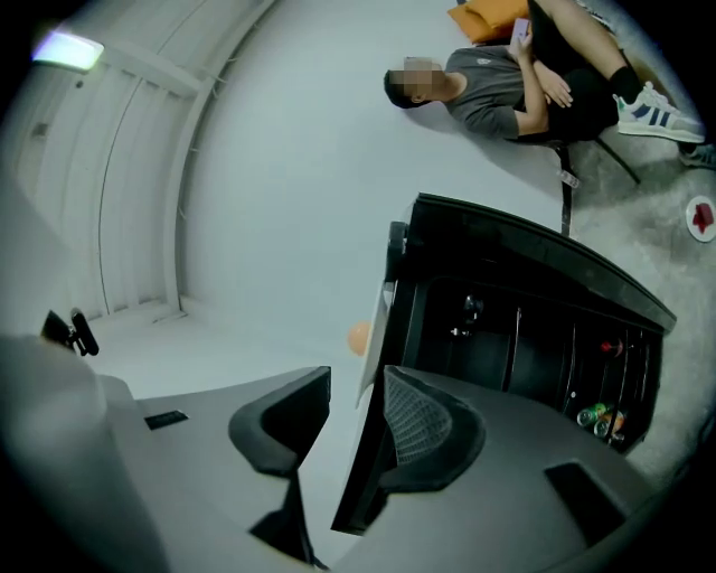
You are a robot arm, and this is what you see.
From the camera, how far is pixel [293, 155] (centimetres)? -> 74.6 centimetres
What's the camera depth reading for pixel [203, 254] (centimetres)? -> 101.4 centimetres
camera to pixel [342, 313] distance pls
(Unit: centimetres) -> 88.1 centimetres
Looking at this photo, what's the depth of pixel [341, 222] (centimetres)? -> 78.4 centimetres
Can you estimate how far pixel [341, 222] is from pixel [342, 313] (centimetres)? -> 46.7 centimetres
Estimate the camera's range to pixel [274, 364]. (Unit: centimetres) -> 88.9 centimetres
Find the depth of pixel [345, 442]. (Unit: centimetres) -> 52.5 centimetres
